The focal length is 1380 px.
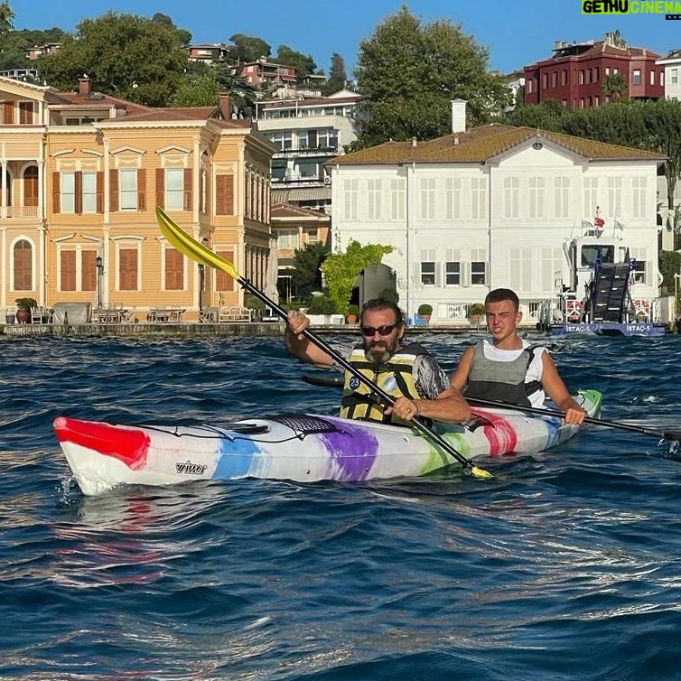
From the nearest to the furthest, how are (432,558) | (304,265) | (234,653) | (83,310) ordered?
(234,653)
(432,558)
(83,310)
(304,265)

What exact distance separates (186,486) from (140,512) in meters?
0.85

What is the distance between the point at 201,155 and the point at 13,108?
8363 millimetres

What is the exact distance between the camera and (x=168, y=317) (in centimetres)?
5240

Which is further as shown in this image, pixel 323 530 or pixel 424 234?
pixel 424 234

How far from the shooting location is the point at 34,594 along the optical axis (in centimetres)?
762

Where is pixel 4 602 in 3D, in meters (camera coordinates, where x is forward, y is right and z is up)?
(7.48, -1.82, -1.42)

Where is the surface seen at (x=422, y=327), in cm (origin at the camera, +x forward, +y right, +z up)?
(4825, 285, 46)

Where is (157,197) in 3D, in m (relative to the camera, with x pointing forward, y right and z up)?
(54.96, -7.28, 5.69)

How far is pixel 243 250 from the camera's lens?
57.1 meters

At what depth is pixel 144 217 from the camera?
54.9 metres

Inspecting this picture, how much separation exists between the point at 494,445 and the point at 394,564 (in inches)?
173

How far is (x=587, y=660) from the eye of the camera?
6.52 metres

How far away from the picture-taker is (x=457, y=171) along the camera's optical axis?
56.2 m

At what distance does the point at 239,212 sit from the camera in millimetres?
56897

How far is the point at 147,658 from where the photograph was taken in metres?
6.52

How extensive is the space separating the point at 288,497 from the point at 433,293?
45.8 metres

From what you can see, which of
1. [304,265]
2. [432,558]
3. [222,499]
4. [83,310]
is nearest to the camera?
[432,558]

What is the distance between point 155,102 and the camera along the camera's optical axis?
79.4 meters

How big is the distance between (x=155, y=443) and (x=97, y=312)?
136 ft

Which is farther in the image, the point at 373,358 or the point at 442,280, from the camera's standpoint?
the point at 442,280

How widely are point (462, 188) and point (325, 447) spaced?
151 feet

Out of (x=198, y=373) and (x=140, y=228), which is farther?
(x=140, y=228)
